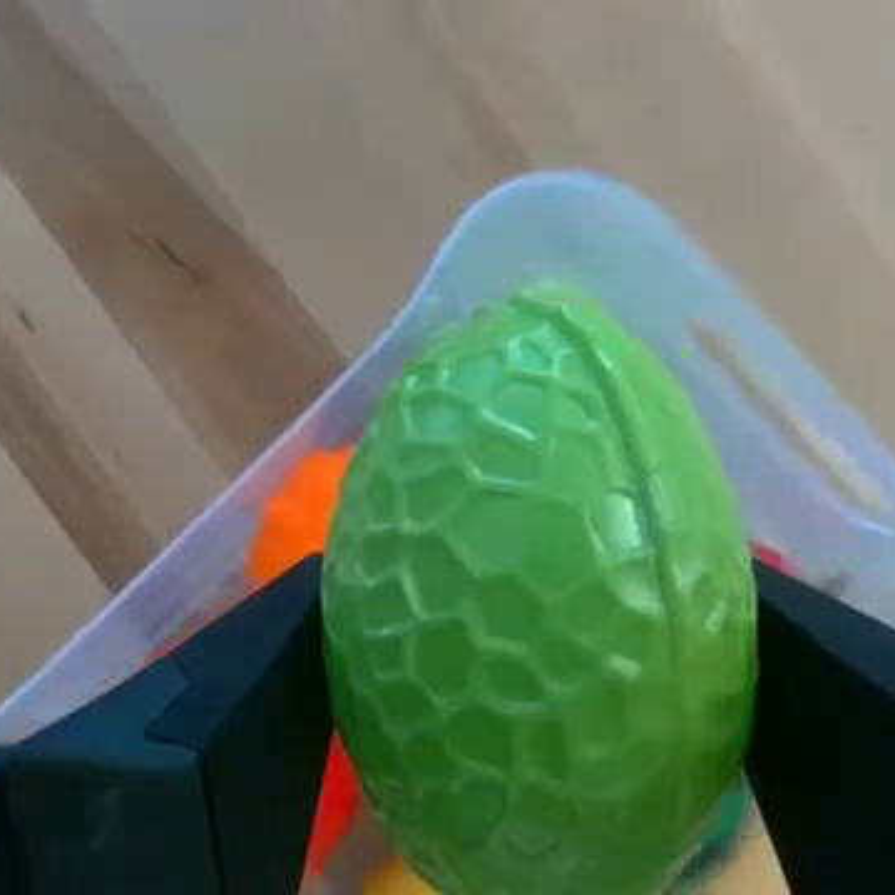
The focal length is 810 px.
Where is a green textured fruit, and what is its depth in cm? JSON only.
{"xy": [538, 573], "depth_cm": 7.1}
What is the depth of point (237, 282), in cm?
21.8
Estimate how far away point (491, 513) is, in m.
0.074
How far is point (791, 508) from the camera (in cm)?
22.0
